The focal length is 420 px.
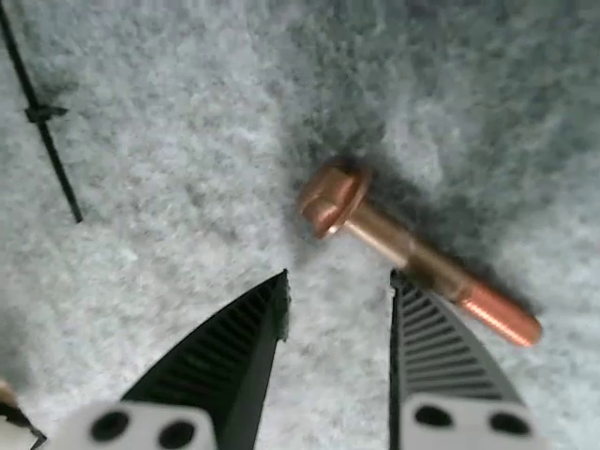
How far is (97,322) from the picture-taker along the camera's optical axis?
164 millimetres

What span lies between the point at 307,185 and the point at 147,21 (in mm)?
54

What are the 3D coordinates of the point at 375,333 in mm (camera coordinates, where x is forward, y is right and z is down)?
(134, 24, 34)

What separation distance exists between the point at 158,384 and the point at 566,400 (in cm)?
12.3

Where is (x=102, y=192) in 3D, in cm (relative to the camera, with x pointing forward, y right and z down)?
(13.0, -6.0, -1.0)

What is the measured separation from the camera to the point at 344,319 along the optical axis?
13.4 cm

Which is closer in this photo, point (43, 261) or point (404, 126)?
point (404, 126)

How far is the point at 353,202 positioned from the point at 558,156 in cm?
4.6

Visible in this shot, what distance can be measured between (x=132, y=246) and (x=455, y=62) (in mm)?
108

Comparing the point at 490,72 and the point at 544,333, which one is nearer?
the point at 490,72

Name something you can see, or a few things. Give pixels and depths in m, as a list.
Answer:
- bolt (412, 258): 0.111 m

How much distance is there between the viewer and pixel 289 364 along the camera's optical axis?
0.15 m

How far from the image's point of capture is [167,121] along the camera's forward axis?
0.369ft

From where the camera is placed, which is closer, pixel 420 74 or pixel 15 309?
pixel 420 74

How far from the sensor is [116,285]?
15.0 cm

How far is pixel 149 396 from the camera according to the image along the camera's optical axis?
84 mm

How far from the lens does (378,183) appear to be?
4.24 inches

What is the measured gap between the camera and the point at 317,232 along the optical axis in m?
0.11
